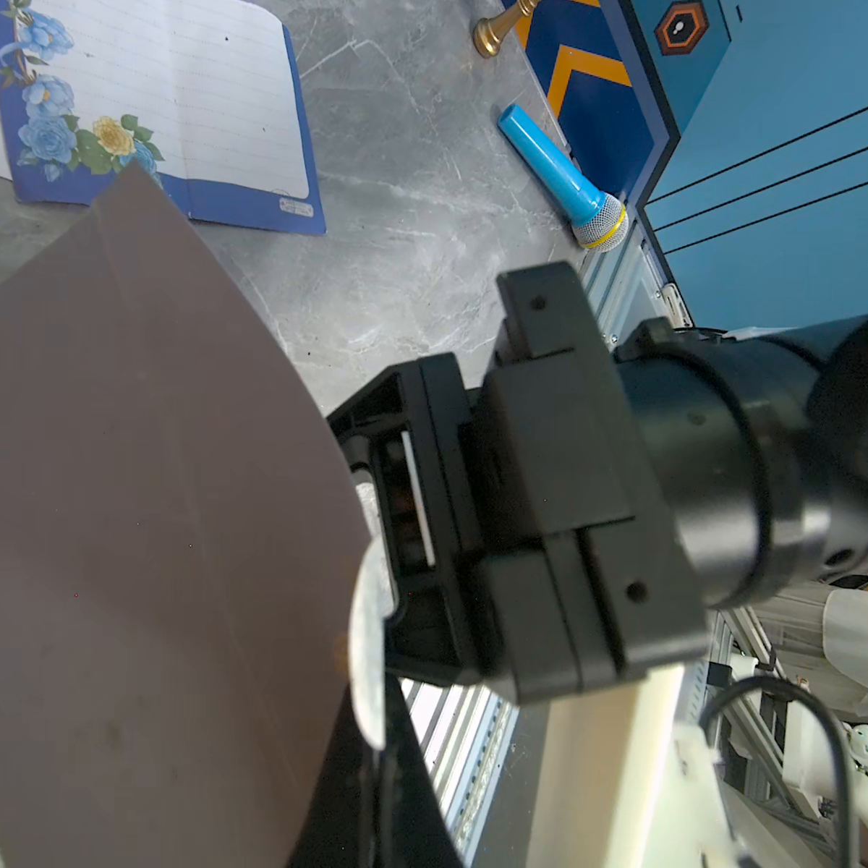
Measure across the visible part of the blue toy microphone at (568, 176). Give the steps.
Real size ≈ 15.9 cm
Edges: (521, 109), (616, 246)
Apparent size = √((616 − 521)² + (246 − 109)²) = 167 px
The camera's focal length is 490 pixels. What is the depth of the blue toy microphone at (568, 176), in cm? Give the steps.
Distance = focal length × real size ÷ apparent size = 490 × 15.9 ÷ 167 = 46.7 cm
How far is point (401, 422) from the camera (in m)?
0.111
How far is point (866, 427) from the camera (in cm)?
9.9
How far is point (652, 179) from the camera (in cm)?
59.5
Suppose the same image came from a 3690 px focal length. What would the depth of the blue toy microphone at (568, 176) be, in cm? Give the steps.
Distance = focal length × real size ÷ apparent size = 3690 × 15.9 ÷ 167 = 351.3 cm
